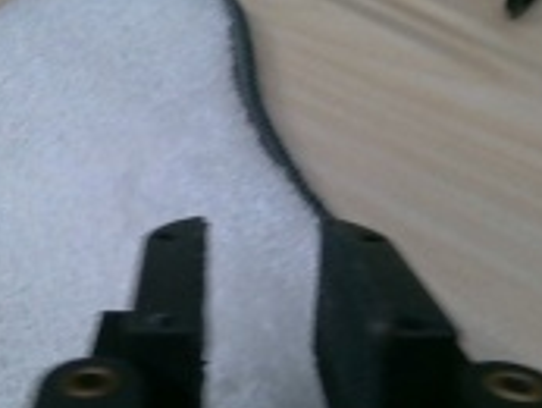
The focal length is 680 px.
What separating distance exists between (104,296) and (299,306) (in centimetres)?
4.1

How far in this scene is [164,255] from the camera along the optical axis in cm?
9.1

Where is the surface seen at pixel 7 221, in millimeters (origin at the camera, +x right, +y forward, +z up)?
(-63, 158, -4)

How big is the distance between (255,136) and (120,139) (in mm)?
34

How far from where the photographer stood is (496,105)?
0.588ft

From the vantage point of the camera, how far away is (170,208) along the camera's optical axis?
6.12 inches

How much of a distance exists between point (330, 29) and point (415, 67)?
2.7 cm

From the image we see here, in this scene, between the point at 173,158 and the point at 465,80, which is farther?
the point at 465,80

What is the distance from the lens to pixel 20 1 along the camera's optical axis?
0.200 meters

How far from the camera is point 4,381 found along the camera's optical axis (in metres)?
0.129

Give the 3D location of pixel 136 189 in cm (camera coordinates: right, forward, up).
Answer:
(-3.2, 16.0, 0.3)

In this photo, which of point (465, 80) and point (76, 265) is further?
point (465, 80)

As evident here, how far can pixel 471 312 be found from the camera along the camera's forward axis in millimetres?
150

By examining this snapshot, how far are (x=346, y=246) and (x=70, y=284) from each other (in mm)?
74

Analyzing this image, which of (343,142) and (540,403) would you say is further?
(343,142)

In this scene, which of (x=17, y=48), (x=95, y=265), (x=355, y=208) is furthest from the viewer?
(x=17, y=48)

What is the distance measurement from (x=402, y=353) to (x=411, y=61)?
130 mm

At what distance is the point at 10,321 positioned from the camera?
0.463 feet

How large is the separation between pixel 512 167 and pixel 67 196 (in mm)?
106

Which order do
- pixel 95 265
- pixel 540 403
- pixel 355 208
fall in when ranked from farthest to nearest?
1. pixel 355 208
2. pixel 95 265
3. pixel 540 403

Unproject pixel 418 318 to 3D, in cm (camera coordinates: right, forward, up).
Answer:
(1.6, 7.6, -1.2)

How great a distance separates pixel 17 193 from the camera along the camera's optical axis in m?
0.162

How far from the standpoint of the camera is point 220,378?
121 mm
